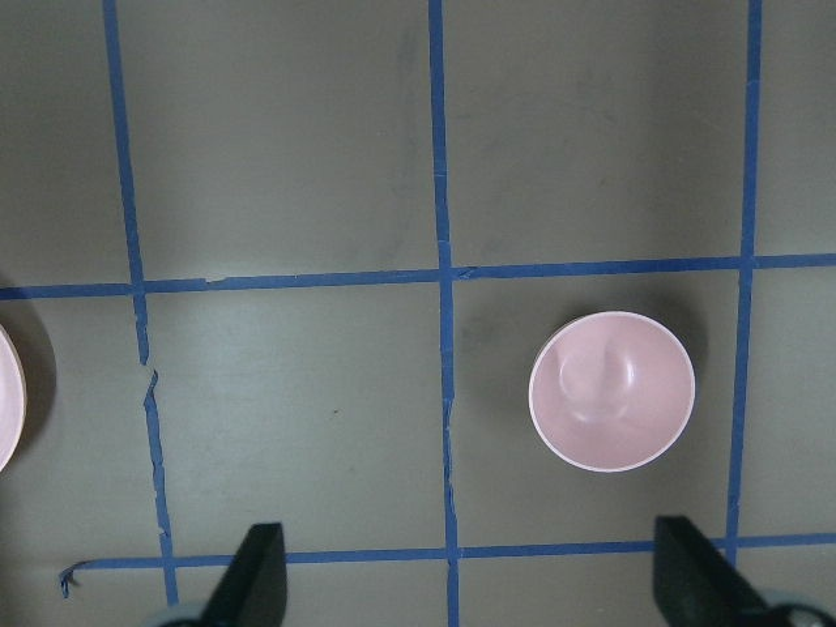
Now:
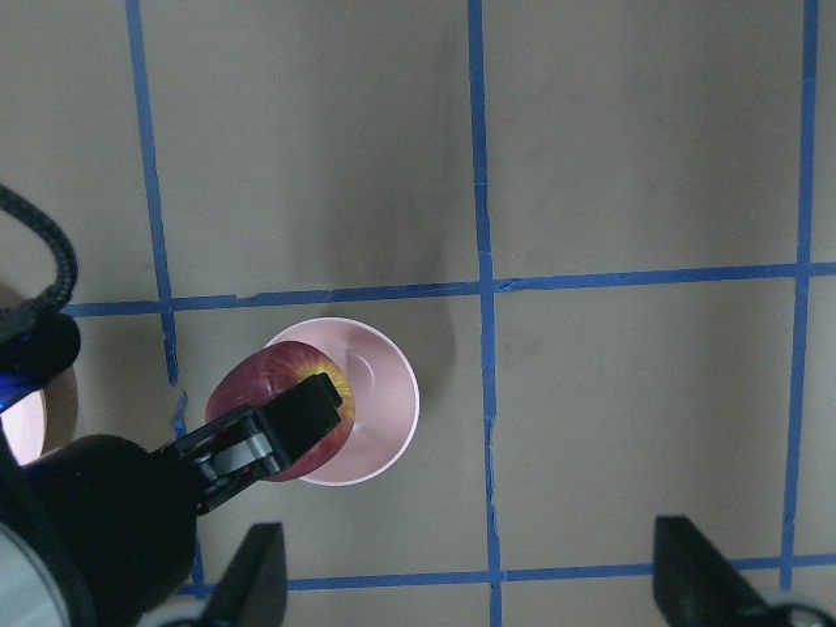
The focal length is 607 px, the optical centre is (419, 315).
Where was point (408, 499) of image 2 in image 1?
[369, 478]
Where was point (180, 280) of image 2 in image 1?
[152, 263]
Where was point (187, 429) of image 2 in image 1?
[157, 406]
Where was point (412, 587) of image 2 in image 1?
[372, 563]
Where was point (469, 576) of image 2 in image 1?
[427, 553]
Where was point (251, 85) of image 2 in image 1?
[221, 77]
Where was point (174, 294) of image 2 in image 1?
[145, 277]
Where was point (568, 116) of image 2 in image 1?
[524, 113]
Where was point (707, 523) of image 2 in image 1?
[655, 504]
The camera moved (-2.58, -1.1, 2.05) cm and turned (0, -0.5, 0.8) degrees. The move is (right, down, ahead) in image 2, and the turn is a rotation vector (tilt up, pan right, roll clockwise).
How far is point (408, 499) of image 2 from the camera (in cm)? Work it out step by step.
Same point in image 1: (369, 478)
Lens distortion: small
With the camera's turn undone = (369, 478) rotated by (0, 0.5, -0.8) degrees = (377, 479)
Disparity in x = 377 − 408 = -31 px
Pixels from centre = 377 − 419 = -42 px
Depth = (focal length × move right − pixels from centre × move ahead) ÷ disparity = (607 × (-2.58) − (-42) × 2.05) ÷ (-31) = (-1566.06 − (-86.1)) ÷ (-31) = -1479.96 ÷ (-31) = 47.7 cm
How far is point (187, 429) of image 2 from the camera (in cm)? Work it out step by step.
Same point in image 1: (157, 406)
Lens distortion: small
With the camera's turn undone = (157, 406) rotated by (0, 0.5, -0.8) degrees = (165, 409)
Disparity in x = 165 − 187 = -22 px
Pixels from centre = 165 − 419 = -254 px
Depth = (focal length × move right − pixels from centre × move ahead) ÷ disparity = (607 × (-2.58) − (-254) × 2.05) ÷ (-22) = (-1566.06 − (-520.7)) ÷ (-22) = -1045.36 ÷ (-22) = 47.5 cm
